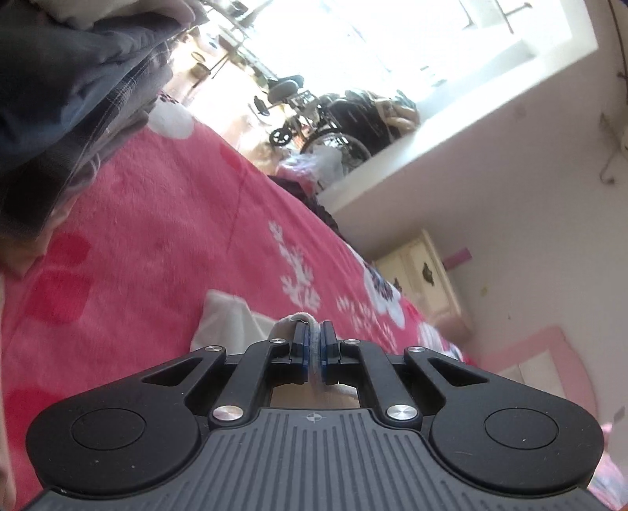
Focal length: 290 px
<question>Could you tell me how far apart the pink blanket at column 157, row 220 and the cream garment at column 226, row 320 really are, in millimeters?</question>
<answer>117 millimeters</answer>
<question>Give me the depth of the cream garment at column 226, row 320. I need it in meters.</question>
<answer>0.242 meters</answer>
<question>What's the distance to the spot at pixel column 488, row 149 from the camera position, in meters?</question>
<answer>1.356 meters</answer>
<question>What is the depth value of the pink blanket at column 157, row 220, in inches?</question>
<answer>9.9 inches</answer>
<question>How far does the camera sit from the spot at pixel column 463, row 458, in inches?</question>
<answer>1.7 inches</answer>
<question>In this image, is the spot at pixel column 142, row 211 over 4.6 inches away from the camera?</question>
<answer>yes</answer>
